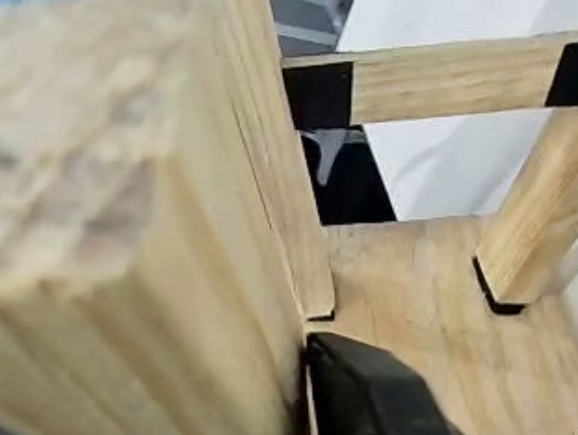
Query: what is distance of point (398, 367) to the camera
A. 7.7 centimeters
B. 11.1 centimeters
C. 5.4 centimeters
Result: A.
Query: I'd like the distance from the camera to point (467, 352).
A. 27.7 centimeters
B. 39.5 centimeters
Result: A.
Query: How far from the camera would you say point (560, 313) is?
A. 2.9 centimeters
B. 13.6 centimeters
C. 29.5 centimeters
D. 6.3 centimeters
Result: C.
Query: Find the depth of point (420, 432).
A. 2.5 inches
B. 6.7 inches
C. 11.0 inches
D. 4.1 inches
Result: A.
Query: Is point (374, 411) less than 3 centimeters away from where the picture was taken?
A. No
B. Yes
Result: A.
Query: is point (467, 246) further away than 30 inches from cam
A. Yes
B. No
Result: B.
